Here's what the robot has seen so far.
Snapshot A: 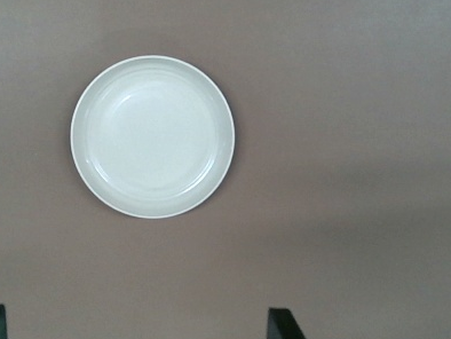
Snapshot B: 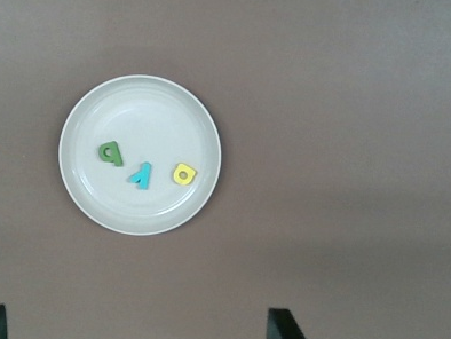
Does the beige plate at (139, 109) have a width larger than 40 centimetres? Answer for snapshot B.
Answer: No.
